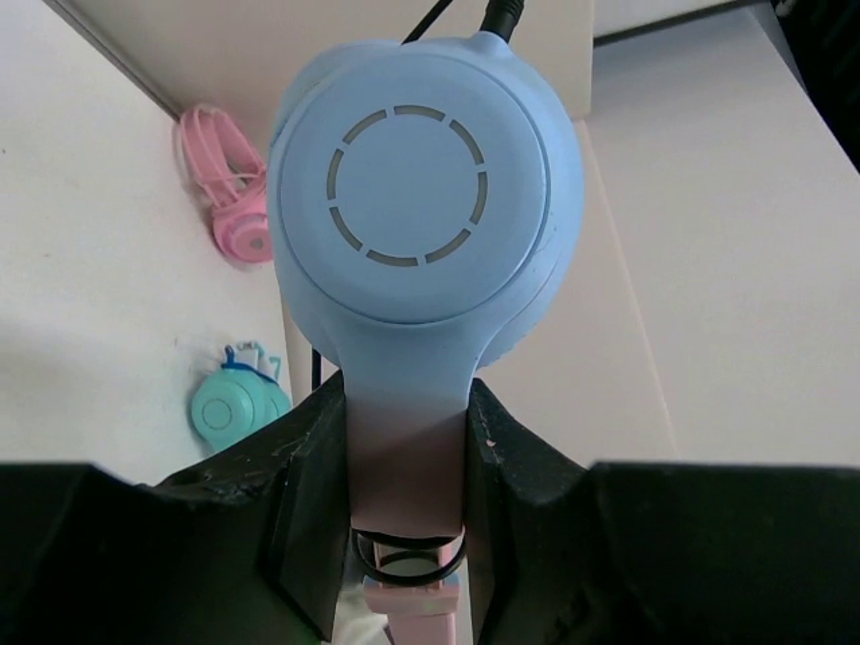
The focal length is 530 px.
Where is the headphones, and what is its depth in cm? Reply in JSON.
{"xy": [207, 140], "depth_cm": 64.6}
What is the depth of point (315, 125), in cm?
10.9
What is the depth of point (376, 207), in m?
0.109
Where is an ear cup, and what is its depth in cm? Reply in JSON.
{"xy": [231, 403], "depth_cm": 54.6}
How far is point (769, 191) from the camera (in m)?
0.764
